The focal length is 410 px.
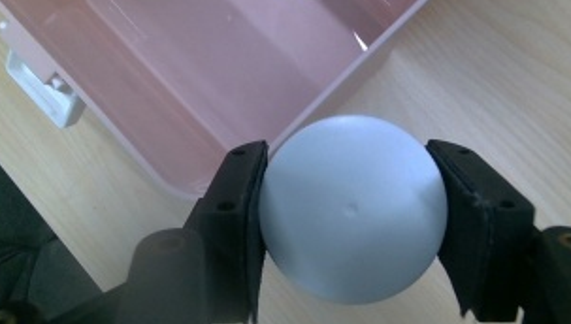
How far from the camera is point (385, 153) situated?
87 millimetres

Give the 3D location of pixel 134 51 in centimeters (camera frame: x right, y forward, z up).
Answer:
(-11.3, 31.3, 8.3)

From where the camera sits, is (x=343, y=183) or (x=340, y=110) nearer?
(x=343, y=183)

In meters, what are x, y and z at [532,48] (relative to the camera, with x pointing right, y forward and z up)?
(0.174, 0.274, 0.080)

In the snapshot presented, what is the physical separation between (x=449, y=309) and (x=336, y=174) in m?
0.250

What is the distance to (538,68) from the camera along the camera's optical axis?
0.900 feet

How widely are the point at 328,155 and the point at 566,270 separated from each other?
0.153ft

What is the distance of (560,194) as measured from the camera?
0.901 ft

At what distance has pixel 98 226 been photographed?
12.63 inches

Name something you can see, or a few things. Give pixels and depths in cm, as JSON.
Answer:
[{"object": "pale ball", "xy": [351, 206], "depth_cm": 8.4}]

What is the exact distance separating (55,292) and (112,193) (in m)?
0.164

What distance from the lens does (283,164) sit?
8.8 cm

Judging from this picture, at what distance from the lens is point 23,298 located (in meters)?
0.415

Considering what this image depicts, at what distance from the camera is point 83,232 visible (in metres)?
0.322

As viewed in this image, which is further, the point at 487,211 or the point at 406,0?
the point at 406,0

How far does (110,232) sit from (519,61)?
0.325 metres

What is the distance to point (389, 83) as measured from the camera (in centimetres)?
29.0

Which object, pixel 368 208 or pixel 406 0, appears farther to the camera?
pixel 406 0
